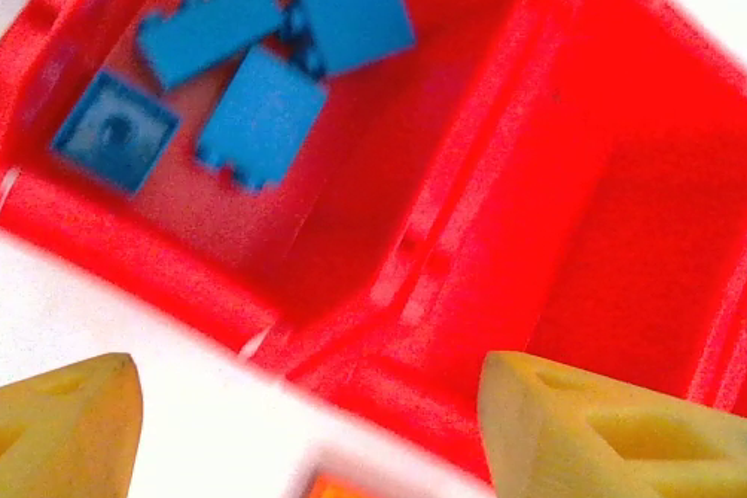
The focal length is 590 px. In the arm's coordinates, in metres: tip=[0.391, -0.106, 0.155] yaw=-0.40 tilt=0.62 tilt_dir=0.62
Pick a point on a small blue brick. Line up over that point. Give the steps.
Small blue brick: pixel (118, 130)
Where the gripper would land: (203, 300)
Offset right in the picture ≈ -0.024 m
Offset up in the picture ≈ 0.055 m
Picture right, in the arm's axes = (cos(yaw), sin(yaw)) = (cos(-0.40), sin(-0.40)) = (0.921, -0.389)
Picture up, in the arm's axes = (-sin(yaw), cos(yaw)) = (0.389, 0.921)
Move = offset right × picture right + offset up × picture up = -0.024 × (0.921, -0.389) + 0.055 × (0.389, 0.921) = (-0.001, 0.060) m
Goal = tip + move = (0.391, -0.106) + (-0.001, 0.060) = (0.390, -0.046) m
Length of the move = √((-0.001)² + 0.060²) = 0.060 m
Lined up before the move (within 0.02 m)? 0.060 ≥ 0.02, so no
